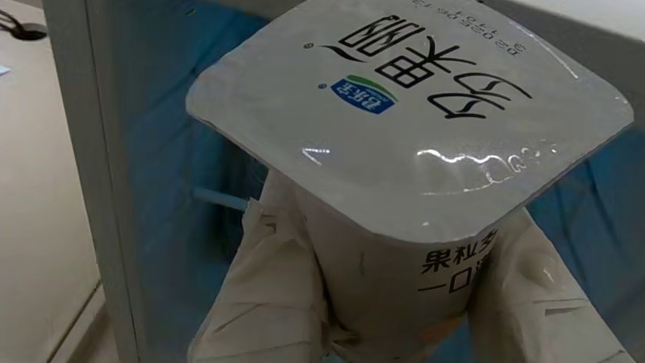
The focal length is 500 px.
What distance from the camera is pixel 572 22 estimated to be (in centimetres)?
20.7

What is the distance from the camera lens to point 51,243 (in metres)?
0.629

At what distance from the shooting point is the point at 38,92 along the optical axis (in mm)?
822

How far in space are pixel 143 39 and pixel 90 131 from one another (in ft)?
0.204

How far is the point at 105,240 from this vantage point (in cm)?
35.9

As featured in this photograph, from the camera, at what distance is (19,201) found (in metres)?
0.664

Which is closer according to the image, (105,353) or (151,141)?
(151,141)

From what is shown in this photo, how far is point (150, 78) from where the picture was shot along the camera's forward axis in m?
0.301

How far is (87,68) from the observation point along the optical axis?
263 millimetres

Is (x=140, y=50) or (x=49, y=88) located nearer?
(x=140, y=50)

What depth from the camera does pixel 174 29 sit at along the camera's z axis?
0.302 m

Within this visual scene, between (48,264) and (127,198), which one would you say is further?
(48,264)

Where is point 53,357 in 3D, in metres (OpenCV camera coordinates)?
(-0.273, 0.179, 0.513)

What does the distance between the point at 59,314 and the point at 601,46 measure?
0.582 meters

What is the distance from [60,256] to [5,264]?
0.190 feet

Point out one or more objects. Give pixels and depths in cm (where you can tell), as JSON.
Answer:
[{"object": "foil-lidded yogurt tub", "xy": [410, 141]}, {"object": "mini fridge", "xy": [105, 173], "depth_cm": 31.3}]

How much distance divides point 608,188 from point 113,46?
325 millimetres

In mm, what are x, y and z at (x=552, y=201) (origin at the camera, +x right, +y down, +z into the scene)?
(194, 17, 412)
